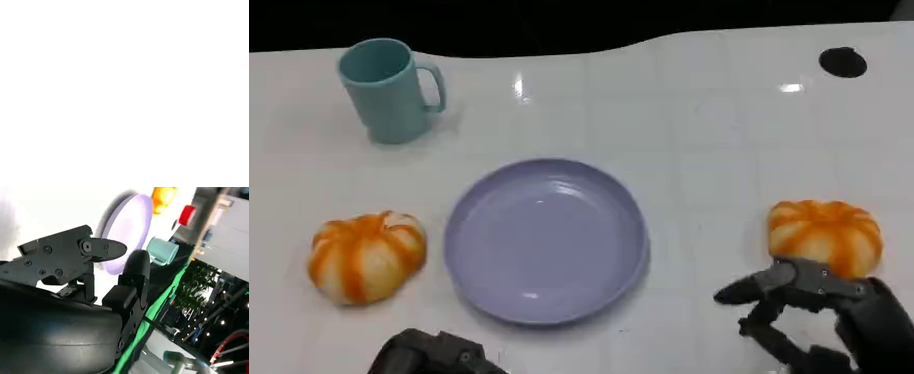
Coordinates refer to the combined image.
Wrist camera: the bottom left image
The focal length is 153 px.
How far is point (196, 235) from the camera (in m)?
1.842
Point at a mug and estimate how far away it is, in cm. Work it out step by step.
Location: (161, 251)
Opposite edges: (146, 248), (174, 258)
Span in the image = sqrt((174 - 146)^2 + (258 - 248)^2) = 30 px
Actual span: about 10.9 cm
Distance = focal length * actual span / span in the image = 153 * 10.9 / 30 = 55.6 cm
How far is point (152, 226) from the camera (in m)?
0.502
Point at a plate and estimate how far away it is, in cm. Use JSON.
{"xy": [128, 230], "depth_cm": 37.2}
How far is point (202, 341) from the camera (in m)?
4.425
